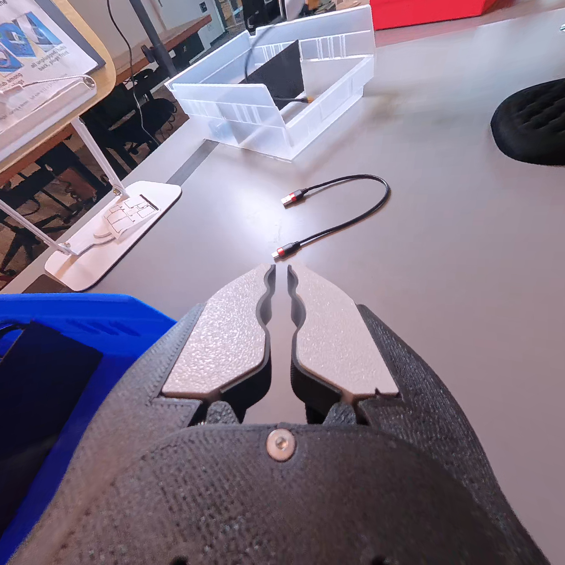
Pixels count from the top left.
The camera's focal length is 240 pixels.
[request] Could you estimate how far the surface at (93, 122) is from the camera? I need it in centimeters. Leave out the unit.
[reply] 140.7
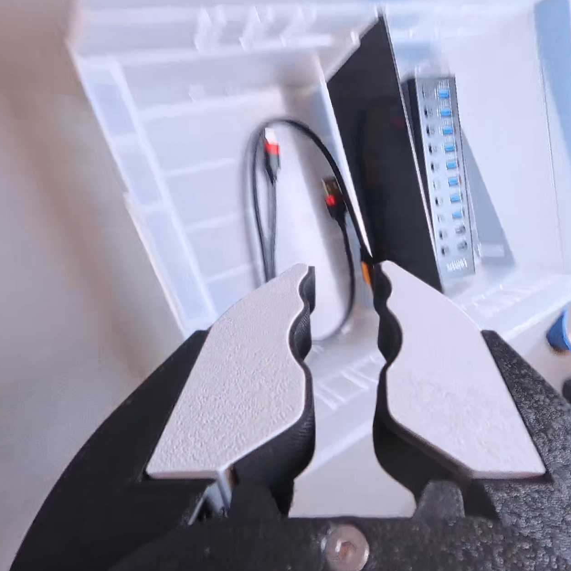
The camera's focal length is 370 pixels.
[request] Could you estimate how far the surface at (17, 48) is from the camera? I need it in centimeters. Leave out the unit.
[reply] 21.5
